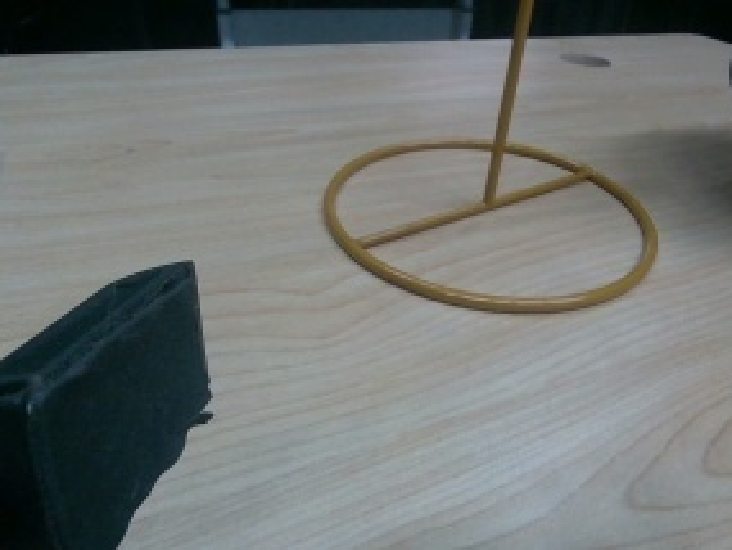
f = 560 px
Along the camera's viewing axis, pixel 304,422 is 0.167 m out.
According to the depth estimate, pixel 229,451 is 0.159 m from the camera.
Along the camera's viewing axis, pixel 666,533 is 0.137 m out.
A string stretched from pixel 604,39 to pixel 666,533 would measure 0.609 m.
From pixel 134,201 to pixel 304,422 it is 0.160 m.
